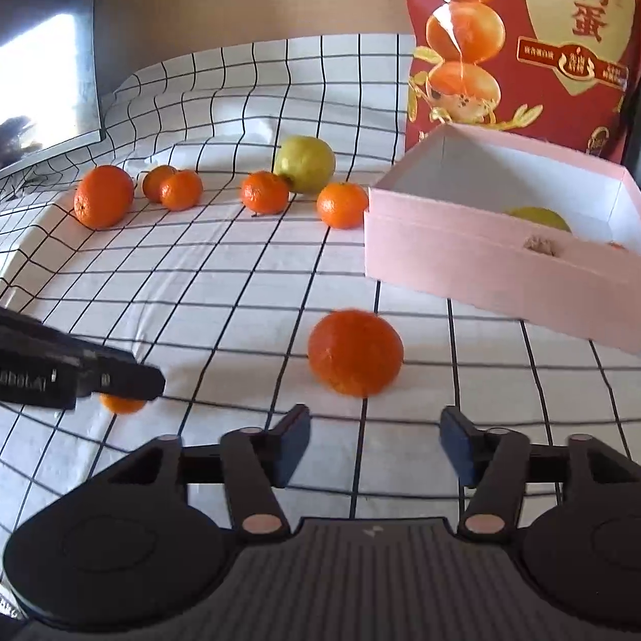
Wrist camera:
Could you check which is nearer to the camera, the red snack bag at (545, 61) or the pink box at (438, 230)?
pink box
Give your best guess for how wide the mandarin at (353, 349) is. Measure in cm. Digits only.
4.5
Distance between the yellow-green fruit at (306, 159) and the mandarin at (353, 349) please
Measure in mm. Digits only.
234
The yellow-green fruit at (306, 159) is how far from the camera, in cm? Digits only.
32.6
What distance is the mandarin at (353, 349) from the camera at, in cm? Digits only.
16.8
